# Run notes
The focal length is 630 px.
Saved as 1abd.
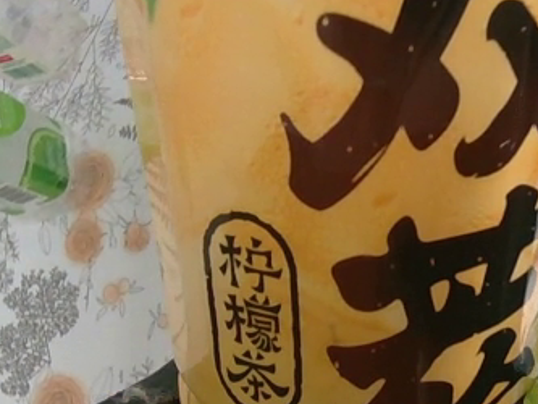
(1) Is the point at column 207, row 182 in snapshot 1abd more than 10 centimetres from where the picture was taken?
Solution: No
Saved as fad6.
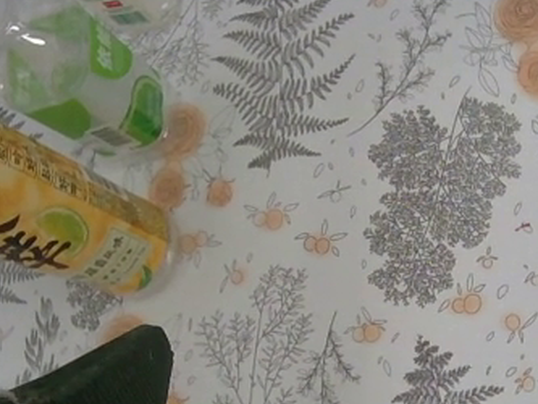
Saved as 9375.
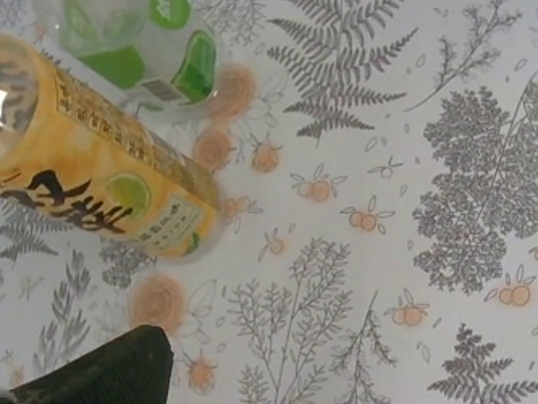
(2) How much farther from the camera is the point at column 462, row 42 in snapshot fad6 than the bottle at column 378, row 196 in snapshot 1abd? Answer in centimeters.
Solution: 32.6 centimetres
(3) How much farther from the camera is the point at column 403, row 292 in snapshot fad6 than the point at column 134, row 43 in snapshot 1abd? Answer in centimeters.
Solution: 28.8 centimetres
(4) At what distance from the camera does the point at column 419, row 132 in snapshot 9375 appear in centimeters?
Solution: 37.3 centimetres
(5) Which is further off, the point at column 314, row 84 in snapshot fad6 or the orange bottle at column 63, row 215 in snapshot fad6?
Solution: The point at column 314, row 84 in snapshot fad6
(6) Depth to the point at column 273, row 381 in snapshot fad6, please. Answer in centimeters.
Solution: 37.3 centimetres
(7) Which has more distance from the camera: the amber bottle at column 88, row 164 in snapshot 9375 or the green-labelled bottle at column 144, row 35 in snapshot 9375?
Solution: The green-labelled bottle
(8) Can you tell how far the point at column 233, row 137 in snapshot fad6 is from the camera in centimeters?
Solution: 43.0 centimetres
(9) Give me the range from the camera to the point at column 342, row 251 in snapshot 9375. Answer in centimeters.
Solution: 37.1 centimetres
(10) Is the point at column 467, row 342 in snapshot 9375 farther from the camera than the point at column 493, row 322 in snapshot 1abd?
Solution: Yes
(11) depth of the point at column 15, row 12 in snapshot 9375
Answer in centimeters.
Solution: 53.0 centimetres
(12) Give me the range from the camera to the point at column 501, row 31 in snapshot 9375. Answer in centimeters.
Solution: 37.0 centimetres
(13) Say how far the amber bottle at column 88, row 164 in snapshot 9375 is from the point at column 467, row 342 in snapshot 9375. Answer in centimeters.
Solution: 21.0 centimetres
